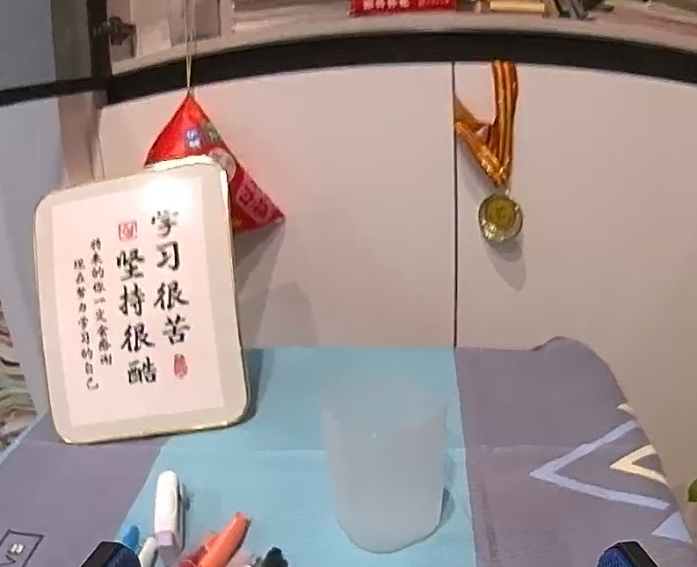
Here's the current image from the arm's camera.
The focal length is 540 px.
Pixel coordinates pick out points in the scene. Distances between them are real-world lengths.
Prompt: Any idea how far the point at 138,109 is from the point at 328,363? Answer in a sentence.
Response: I'd say 0.476 m.

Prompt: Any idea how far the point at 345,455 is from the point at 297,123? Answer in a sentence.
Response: I'd say 0.510 m.

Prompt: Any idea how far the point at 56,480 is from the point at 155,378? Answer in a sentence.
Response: I'd say 0.126 m.

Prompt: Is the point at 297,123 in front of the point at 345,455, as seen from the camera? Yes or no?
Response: no

